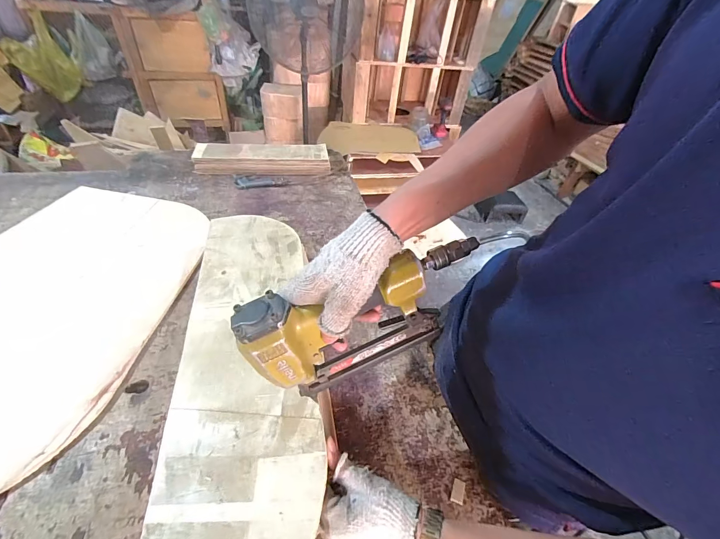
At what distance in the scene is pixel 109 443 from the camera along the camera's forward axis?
0.487 meters

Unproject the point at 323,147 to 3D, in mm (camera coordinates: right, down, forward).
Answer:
(-112, -375, 1063)

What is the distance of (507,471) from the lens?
41.0 centimetres

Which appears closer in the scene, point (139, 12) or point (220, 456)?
point (220, 456)

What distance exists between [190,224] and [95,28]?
6.897 feet

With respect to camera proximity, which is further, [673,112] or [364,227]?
[364,227]

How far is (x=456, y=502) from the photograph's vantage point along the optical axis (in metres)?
0.478

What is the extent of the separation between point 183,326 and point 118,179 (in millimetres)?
568

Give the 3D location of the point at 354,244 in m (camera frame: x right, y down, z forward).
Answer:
(-0.006, -0.024, 0.327)

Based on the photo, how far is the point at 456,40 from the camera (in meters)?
2.212

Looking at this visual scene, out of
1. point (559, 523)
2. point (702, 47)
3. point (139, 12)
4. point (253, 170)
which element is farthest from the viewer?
point (139, 12)

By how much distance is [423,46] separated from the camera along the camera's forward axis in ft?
7.061

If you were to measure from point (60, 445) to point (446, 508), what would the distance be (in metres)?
0.536

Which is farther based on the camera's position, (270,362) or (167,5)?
(167,5)

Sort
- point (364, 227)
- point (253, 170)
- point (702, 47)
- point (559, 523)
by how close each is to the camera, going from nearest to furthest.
point (702, 47) < point (364, 227) < point (559, 523) < point (253, 170)

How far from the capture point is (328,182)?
102.9 centimetres

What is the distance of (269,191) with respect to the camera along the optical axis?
3.153 ft

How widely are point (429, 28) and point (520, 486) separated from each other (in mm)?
2459

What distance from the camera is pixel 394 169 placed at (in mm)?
2073

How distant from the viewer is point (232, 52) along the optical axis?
7.224 ft

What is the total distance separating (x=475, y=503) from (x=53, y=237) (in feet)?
3.163

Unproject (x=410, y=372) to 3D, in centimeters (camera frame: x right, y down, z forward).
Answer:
(9.0, 18.4, 61.6)

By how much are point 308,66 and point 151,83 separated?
1025 millimetres
